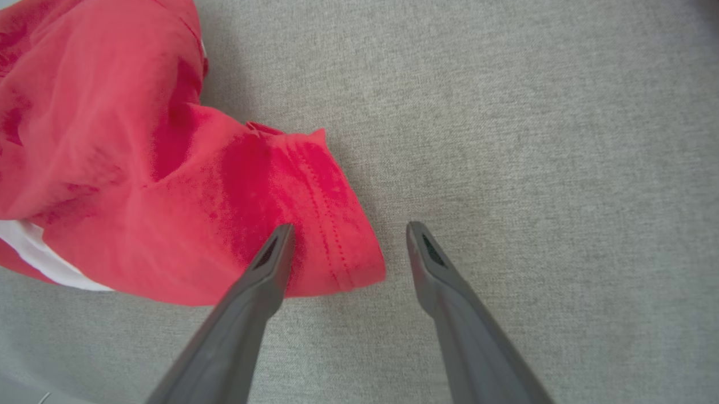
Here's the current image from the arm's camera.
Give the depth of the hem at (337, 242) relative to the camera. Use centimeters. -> 11.6 centimeters
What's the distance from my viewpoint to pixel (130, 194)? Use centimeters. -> 12.6 centimeters
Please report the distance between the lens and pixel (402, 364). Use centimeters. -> 11.9 centimeters
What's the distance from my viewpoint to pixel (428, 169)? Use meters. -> 0.131 meters
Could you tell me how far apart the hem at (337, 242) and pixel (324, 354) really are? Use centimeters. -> 5.8 centimeters
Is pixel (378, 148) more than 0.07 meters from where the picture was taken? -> Yes
